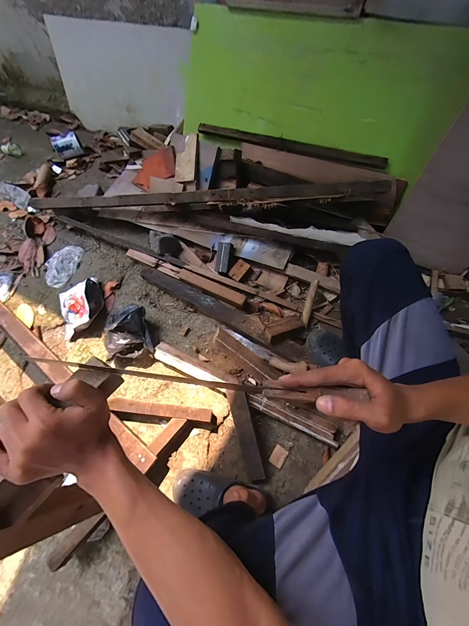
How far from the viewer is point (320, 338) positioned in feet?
2.720

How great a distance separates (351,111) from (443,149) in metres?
0.363

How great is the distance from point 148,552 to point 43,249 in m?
1.294

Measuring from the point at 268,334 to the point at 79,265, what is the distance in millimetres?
888

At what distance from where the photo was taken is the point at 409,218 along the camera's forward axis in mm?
971

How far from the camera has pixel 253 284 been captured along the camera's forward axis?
1.039m

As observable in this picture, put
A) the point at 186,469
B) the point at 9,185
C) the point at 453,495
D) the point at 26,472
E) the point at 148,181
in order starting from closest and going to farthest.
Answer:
the point at 26,472 < the point at 453,495 < the point at 186,469 < the point at 148,181 < the point at 9,185

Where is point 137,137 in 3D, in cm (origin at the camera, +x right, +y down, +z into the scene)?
(-46.5, -84.2, 124.0)

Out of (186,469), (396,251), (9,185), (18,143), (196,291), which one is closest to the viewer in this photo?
(396,251)

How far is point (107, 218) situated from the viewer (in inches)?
45.36

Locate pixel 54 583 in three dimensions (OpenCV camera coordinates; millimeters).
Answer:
(-485, 727, 696)

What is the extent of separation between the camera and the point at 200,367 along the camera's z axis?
0.879 m

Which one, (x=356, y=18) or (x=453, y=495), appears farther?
(x=356, y=18)

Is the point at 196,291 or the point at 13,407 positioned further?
the point at 196,291

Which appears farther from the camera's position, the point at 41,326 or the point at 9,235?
the point at 9,235

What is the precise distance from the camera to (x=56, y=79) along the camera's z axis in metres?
1.430

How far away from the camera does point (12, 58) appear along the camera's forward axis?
1455mm

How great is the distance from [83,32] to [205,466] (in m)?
1.914

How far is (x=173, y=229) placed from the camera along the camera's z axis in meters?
1.102

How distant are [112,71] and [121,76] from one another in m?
0.054

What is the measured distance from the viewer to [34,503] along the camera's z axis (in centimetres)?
31.7

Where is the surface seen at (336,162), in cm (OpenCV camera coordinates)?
(39.5, -58.0, 100.0)

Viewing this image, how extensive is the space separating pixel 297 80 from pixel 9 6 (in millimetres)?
1435
